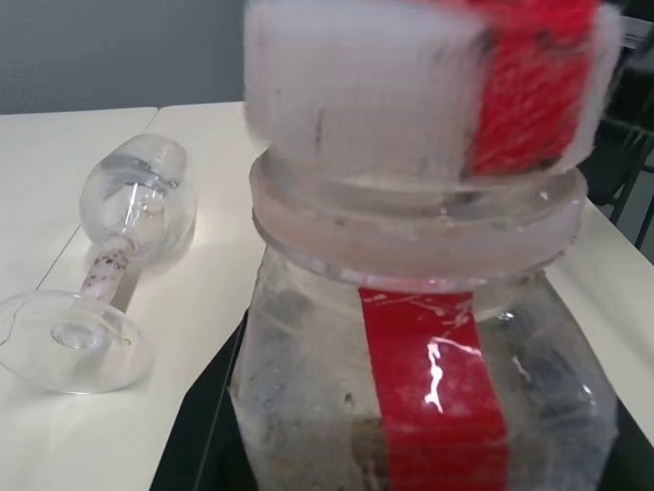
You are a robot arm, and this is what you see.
[request] The point at (x=58, y=358) is how far from the camera?
[reply] The camera is 25.4cm from the point at (x=58, y=358).
[request] Which object has the greater depth, the point at (x=161, y=366) or the point at (x=614, y=261)?
[reply] It's the point at (x=614, y=261).
[request] Need depth of the point at (x=64, y=401) from the camera.
[reply] 24.2cm, roughly.
[request] which is nearer, the point at (x=194, y=387) or the point at (x=141, y=423)
[reply] the point at (x=194, y=387)
[request] From where this photo was taken, how far away is the point at (x=113, y=229)?
[reply] Depth: 31.1cm.
[request] Give the 3D distance separating the point at (x=161, y=366) and the point at (x=58, y=358).
[reply] approx 5.6cm
